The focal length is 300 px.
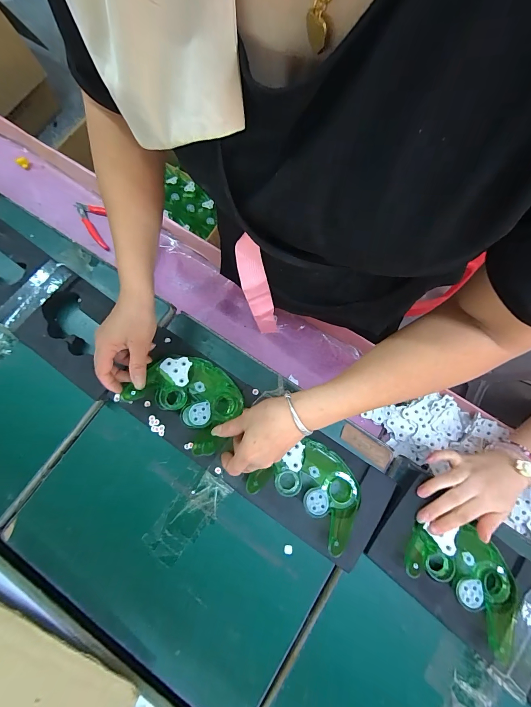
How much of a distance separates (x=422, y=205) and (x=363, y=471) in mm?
348

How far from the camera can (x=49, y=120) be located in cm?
138.8

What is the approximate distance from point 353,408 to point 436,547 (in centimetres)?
24.2

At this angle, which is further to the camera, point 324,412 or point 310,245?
point 324,412

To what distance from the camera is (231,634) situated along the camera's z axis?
380 millimetres

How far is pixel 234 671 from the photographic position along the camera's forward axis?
370mm

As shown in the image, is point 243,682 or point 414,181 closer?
point 414,181

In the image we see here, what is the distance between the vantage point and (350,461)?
0.408 meters

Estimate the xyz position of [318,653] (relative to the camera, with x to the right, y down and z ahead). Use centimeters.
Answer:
(6.6, 37.6, 37.8)

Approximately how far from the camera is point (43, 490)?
42.2 centimetres

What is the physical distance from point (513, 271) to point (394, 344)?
12.1cm

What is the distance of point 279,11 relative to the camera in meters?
0.135

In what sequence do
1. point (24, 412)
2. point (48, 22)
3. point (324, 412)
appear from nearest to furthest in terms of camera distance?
1. point (324, 412)
2. point (24, 412)
3. point (48, 22)

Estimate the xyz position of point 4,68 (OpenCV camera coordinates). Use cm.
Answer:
(-94.4, -103.2, 108.9)

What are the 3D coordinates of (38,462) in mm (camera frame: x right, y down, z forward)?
(-325, 157, 433)

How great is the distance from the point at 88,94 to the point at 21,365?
38.6 cm

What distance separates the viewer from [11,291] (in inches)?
18.26

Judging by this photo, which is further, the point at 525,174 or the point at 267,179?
the point at 267,179

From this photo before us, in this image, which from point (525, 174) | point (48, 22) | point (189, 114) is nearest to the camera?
point (525, 174)

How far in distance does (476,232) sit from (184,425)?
0.372 m

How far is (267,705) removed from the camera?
362mm

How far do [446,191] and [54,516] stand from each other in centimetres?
54.1

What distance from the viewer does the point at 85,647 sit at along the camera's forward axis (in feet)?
1.165
